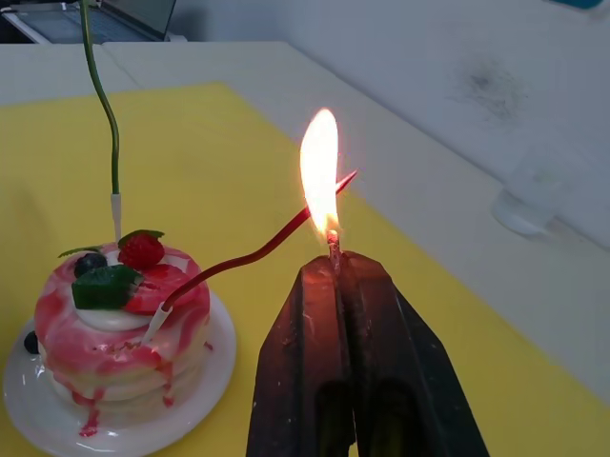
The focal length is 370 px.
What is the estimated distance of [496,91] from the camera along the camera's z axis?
21.49 inches

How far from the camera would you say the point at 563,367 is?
30.6cm

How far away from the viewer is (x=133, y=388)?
0.554 feet

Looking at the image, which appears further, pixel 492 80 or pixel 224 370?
pixel 492 80

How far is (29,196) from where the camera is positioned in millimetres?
295

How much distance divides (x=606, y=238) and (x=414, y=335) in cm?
57.1

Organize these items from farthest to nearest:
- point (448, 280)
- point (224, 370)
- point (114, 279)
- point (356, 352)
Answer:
point (448, 280), point (224, 370), point (114, 279), point (356, 352)

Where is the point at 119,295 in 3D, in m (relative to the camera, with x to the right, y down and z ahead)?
(-0.077, 0.029, 0.152)

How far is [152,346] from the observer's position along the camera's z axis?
0.17m

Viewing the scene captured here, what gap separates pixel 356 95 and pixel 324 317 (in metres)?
0.67

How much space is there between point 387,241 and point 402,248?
0.66 inches

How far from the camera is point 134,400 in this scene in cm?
18.0

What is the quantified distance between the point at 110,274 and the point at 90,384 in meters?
0.05

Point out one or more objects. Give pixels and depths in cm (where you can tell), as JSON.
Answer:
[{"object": "burning match", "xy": [335, 248], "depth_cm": 9.3}, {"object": "dark red candle", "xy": [250, 255]}]

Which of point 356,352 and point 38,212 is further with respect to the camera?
point 38,212

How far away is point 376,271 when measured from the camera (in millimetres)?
81

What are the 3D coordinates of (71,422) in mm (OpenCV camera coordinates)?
(-119, 100, 186)

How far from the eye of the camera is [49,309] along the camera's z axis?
0.16 meters
